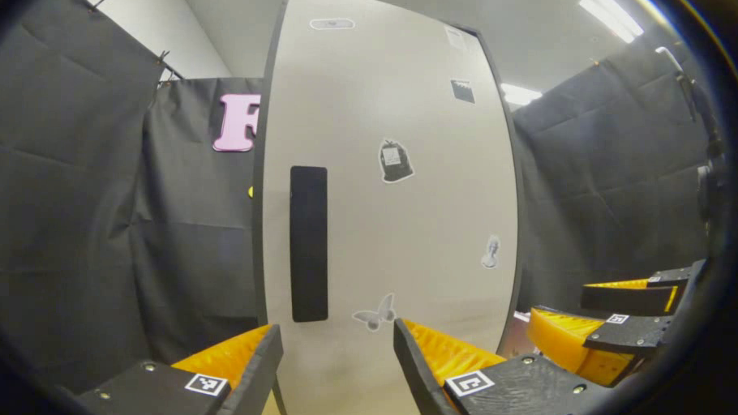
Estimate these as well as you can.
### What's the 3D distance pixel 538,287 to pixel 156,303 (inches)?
about 62.6 inches

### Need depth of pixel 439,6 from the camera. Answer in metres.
about 1.473 metres

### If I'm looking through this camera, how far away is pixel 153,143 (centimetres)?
about 80.9 centimetres

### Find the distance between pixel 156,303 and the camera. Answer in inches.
about 27.6 inches

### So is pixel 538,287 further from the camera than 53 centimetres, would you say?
yep

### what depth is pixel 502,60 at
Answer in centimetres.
about 203.4 centimetres

